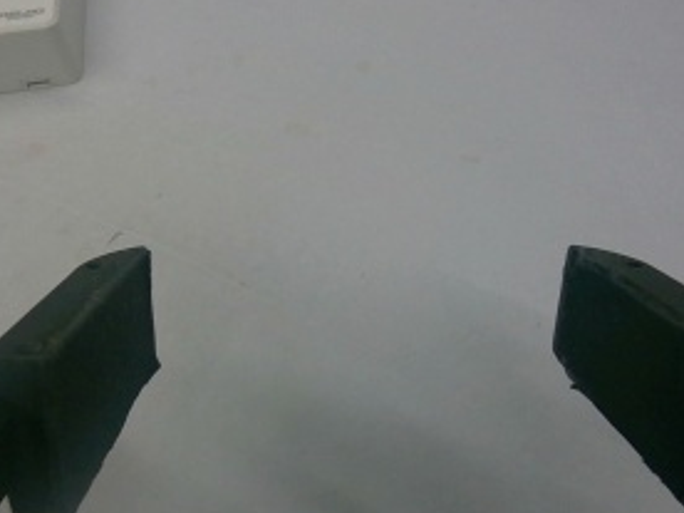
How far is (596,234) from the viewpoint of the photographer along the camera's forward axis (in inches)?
6.40

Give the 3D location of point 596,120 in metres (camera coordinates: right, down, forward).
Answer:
(0.088, -0.047, 0.191)

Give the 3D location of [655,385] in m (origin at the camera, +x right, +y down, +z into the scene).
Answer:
(0.043, 0.018, 0.077)

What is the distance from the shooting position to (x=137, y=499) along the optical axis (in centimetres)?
11.5

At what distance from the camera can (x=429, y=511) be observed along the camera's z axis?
0.386 feet

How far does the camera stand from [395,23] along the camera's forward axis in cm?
22.1

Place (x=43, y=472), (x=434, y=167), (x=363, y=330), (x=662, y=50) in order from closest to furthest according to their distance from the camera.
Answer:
(x=43, y=472), (x=363, y=330), (x=434, y=167), (x=662, y=50)

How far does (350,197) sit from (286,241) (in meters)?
0.026

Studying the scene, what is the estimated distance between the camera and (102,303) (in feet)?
0.243

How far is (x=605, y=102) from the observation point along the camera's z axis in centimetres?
19.6

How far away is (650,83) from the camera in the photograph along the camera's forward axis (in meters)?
0.204

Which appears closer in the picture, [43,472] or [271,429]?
[43,472]

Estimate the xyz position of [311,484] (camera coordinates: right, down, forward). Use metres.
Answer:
(-0.007, 0.050, 0.119)

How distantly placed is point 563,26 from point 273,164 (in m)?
0.139

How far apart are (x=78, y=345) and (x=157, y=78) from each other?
0.506ft

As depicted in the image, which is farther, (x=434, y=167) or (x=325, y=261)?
(x=434, y=167)

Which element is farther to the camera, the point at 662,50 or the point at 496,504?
the point at 662,50

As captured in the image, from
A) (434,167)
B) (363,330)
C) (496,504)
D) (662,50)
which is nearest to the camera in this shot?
(496,504)

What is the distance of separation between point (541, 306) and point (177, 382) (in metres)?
0.097

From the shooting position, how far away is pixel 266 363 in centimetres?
13.4

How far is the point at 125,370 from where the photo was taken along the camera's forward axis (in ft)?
0.268

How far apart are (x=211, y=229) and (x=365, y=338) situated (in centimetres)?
5.6

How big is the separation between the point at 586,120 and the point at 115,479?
0.596 feet
